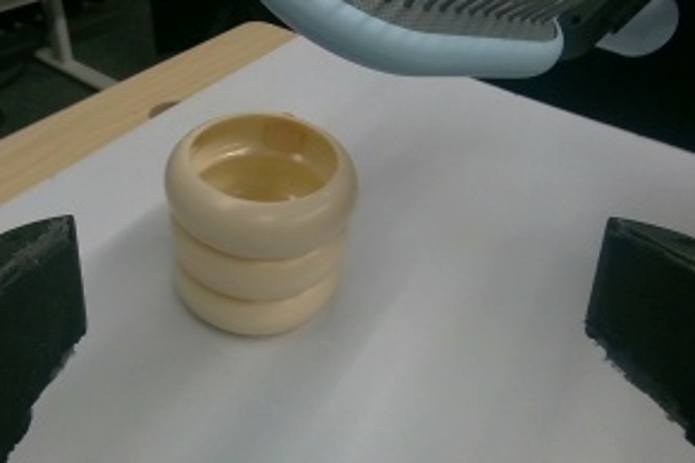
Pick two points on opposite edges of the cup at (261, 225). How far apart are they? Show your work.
Real span: about 12.7 cm
Edge pixels: (261, 113), (261, 335)
Span in pixels = 335 - 113 = 222 px
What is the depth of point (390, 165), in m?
0.44
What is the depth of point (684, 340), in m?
0.07
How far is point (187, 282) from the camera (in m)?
0.29
